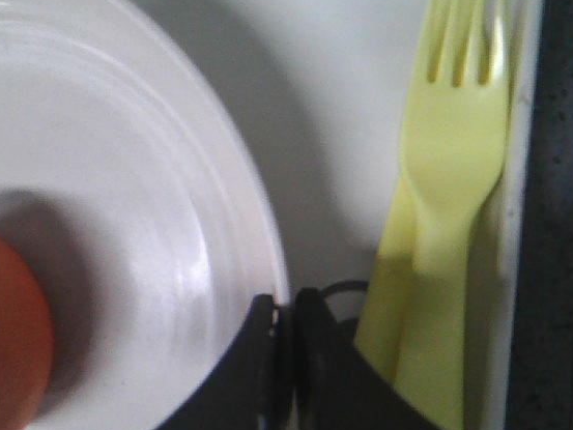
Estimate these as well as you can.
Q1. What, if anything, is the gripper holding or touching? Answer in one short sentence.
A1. It appears to be gripping the rim of a white plate.

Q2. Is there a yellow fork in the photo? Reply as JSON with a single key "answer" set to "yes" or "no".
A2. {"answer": "yes"}

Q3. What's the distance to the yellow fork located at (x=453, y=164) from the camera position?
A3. 12.9 cm

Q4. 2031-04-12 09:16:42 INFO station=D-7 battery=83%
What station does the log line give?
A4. Station D-7

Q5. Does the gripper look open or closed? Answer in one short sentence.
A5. The gripper looks closed, or very nearly so.

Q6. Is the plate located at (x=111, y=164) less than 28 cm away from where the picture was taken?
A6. Yes

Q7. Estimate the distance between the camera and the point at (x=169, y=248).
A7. 15.3 cm

